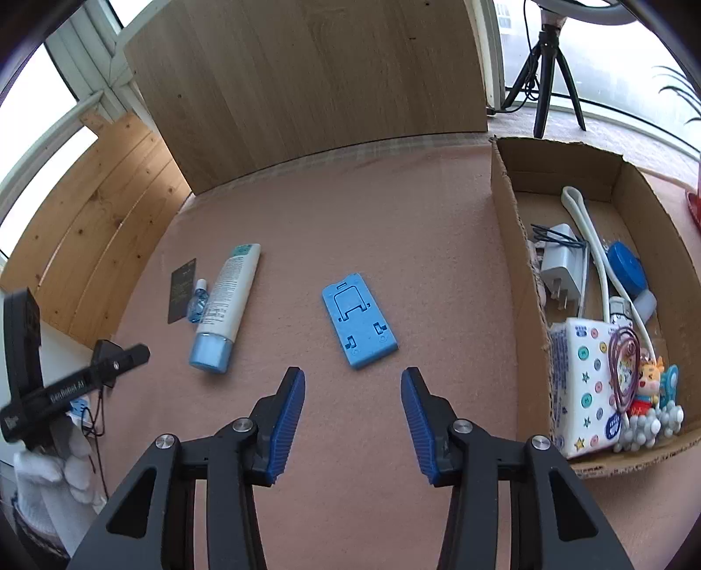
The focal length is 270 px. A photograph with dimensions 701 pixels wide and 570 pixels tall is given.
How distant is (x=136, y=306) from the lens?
34.3cm

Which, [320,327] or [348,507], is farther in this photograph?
[320,327]

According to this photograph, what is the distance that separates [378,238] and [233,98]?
0.345 metres

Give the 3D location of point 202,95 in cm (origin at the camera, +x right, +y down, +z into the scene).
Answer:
(-24.9, -34.7, 29.7)

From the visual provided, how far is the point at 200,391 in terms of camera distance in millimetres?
225

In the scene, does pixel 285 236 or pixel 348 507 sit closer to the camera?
pixel 348 507

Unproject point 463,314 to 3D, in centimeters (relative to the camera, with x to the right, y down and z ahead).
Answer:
(8.3, 0.8, 18.8)

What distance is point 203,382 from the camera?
0.229 m

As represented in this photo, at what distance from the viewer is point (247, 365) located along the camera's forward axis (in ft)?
0.734

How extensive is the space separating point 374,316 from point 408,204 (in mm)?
132

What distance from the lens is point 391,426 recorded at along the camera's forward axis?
0.544ft

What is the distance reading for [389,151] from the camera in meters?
0.326

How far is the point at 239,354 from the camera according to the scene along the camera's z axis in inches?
9.13

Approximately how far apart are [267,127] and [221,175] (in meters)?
0.143

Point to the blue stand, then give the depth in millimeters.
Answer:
(358, 325), 203 millimeters

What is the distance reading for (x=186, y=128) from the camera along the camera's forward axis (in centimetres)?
34.6

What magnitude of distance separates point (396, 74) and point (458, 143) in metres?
0.129

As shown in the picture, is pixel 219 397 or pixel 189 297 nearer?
pixel 219 397

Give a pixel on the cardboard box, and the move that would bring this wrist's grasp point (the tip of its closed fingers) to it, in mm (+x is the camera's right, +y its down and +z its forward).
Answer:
(511,246), offset (117, -79, 42)
